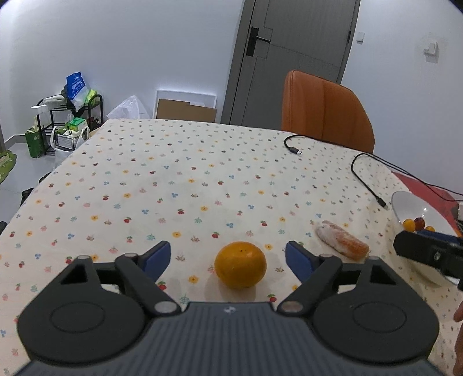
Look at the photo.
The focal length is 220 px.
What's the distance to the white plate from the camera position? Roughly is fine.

about 27 centimeters

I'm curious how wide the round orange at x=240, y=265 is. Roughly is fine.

about 4 centimeters

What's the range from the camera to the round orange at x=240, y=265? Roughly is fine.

about 14 centimeters

